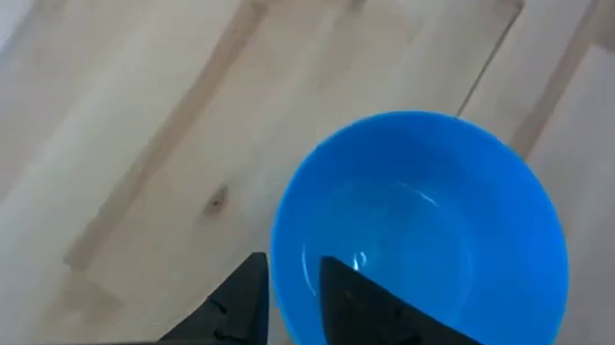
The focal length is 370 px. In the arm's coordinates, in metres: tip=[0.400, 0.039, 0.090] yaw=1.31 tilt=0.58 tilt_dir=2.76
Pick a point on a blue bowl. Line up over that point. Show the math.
Blue bowl: pixel (416, 201)
Where the gripper would land: (279, 277)
Gap right in the picture ≈ 0.074 m
Gap up in the picture ≈ 0.040 m
Picture right, in the arm's axes = (cos(yaw), sin(yaw)) = (cos(1.31), sin(1.31)) = (0.258, 0.966)
Picture up, in the arm's axes = (-sin(yaw), cos(yaw)) = (-0.966, 0.258)
Move = gap right · picture right + gap up · picture up = 0.074 · (0.258, 0.966) + 0.040 · (-0.966, 0.258) = (-0.020, 0.082) m
Goal = tip + move = (0.400, 0.039) + (-0.020, 0.082) = (0.380, 0.121) m
Length of the move = √((-0.020)² + 0.082²) = 0.084 m
Lined up before the move (within 0.02 m)? 0.084 ≥ 0.02, so no
